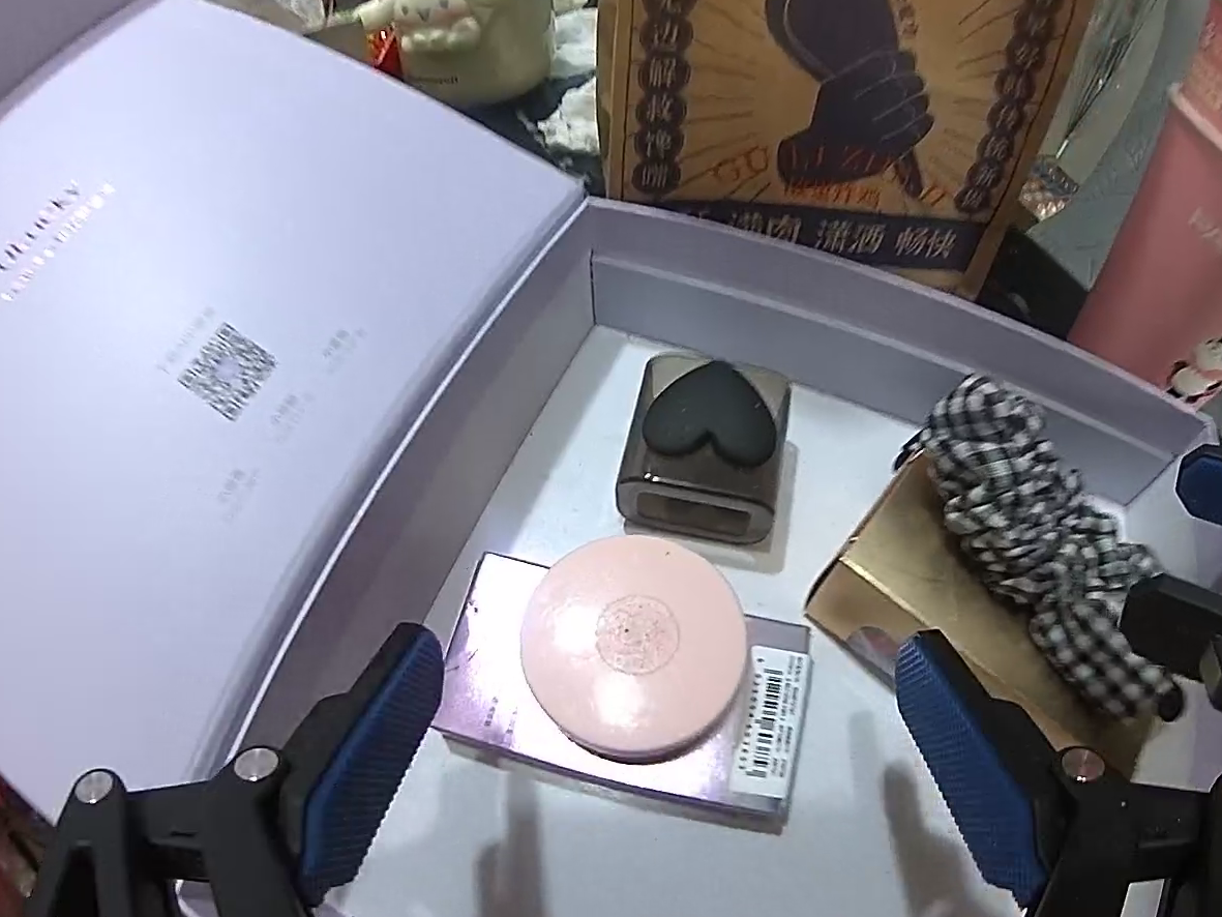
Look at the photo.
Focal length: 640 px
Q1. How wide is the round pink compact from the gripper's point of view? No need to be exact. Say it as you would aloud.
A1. five centimetres

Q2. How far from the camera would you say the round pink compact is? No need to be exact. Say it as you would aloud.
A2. thirteen centimetres

